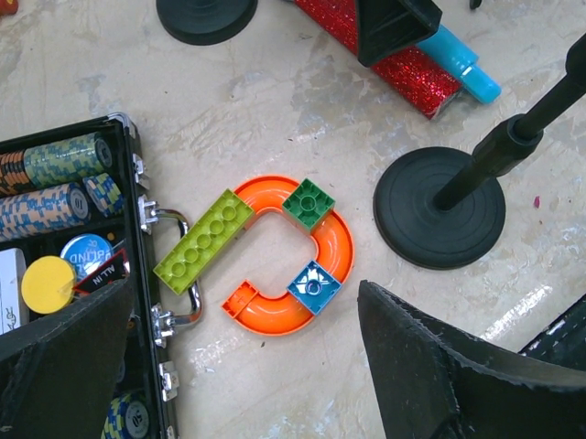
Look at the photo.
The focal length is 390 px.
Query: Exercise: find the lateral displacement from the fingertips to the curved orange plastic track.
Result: The lateral move that lines the hand up with the curved orange plastic track is 7 centimetres right.
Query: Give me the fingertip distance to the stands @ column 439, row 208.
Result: The stands are located 24 centimetres from the end effector's fingertips.
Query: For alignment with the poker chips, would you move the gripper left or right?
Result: Compared with the jaws, the poker chips are off to the left.
